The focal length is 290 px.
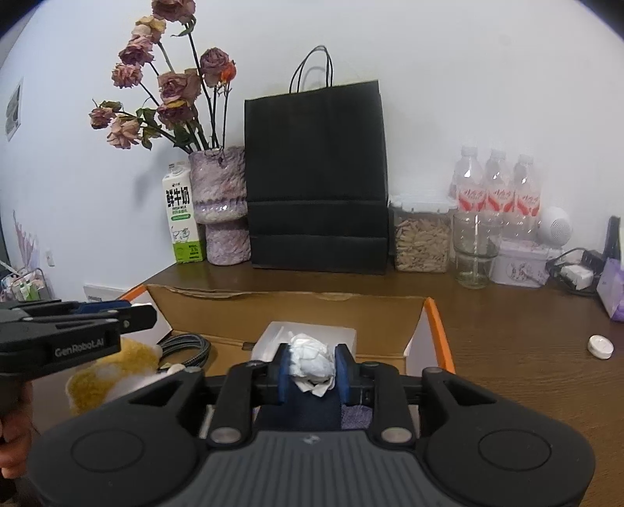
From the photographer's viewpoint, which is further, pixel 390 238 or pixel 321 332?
pixel 390 238

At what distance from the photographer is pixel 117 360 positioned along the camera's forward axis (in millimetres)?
179

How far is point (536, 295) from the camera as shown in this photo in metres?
0.367

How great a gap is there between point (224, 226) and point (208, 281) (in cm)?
12.0

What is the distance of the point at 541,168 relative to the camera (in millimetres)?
420

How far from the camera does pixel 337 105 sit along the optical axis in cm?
40.8

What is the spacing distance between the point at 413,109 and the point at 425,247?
0.275 m

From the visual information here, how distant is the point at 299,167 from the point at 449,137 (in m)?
0.299

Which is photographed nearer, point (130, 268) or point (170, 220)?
point (170, 220)

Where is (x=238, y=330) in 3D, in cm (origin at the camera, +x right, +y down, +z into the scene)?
(-8.4, 5.4, 31.5)

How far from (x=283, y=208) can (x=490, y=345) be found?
396 mm

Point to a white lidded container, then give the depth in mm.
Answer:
[338, 334], 259 mm

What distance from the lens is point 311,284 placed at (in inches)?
18.88

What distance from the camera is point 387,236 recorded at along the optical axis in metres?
0.468

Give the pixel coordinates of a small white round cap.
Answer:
(601, 346)

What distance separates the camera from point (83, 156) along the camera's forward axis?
0.743 metres

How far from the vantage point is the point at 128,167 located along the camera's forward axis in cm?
70.6

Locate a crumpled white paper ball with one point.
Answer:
(312, 361)

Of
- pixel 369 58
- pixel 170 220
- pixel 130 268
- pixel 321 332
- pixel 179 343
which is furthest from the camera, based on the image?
pixel 130 268

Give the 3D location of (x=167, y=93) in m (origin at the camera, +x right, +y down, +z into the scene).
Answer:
(-0.246, -0.320, 0.370)
